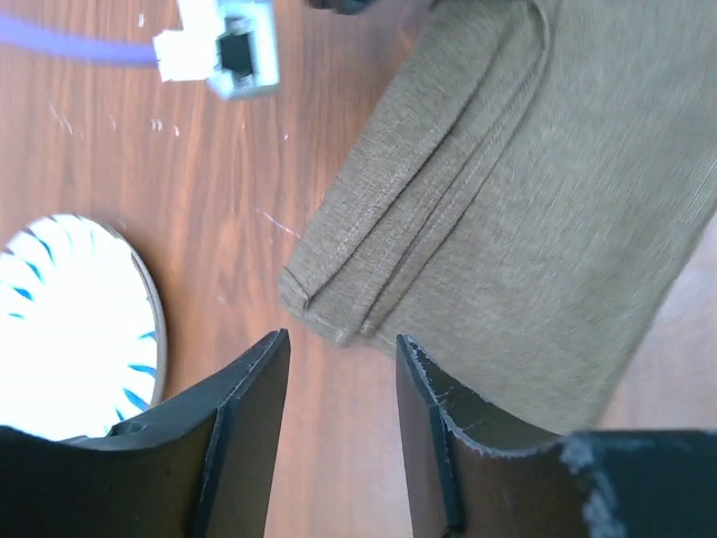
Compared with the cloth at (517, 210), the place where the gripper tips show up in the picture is lower.
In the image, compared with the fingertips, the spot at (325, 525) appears lower.
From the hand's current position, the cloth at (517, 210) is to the right.
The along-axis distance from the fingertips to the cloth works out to 10 centimeters.
